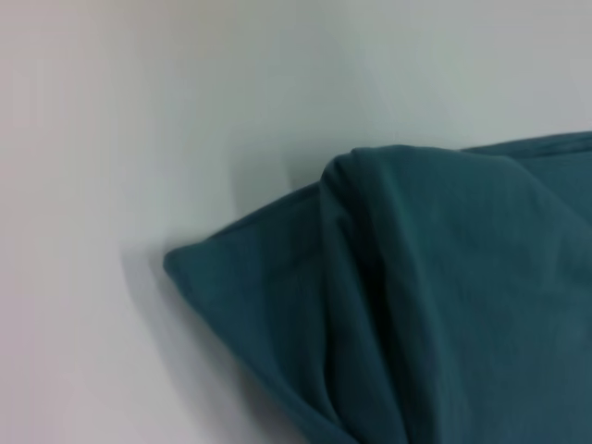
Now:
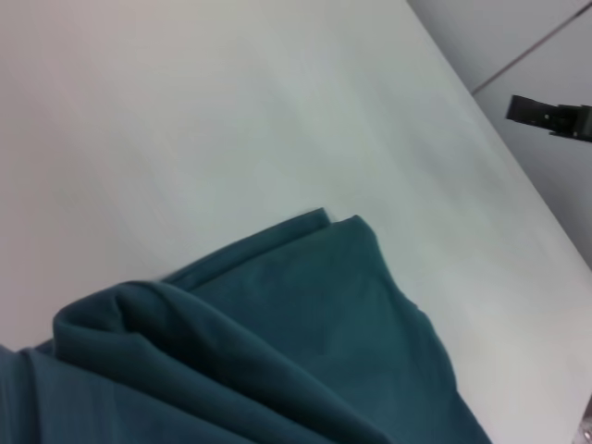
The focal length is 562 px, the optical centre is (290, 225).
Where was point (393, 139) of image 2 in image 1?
out of view
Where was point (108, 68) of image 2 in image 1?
out of view
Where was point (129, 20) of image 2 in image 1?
out of view
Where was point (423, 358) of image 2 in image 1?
out of view
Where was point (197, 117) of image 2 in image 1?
out of view
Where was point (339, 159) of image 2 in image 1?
out of view
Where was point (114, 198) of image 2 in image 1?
[542, 40]
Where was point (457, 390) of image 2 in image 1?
out of view
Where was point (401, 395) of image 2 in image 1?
out of view
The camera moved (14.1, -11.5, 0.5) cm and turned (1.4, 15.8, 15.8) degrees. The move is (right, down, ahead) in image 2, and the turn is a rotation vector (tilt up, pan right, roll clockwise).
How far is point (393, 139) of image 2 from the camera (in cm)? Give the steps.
Same point in image 1: out of view, so can't triangulate
Depth ≈ 65.4 cm
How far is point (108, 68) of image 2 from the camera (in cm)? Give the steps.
Same point in image 1: out of view, so can't triangulate
Depth ≈ 43.9 cm
